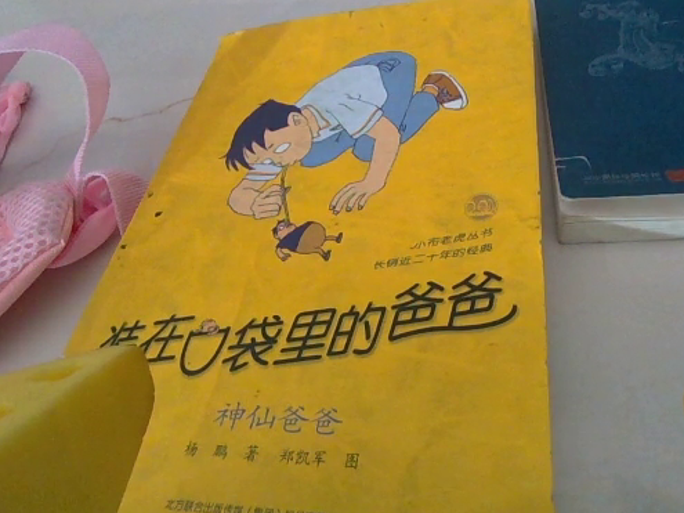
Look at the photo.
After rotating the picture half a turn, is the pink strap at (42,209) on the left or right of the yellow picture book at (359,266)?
right
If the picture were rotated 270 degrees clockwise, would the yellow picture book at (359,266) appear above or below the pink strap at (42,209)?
above
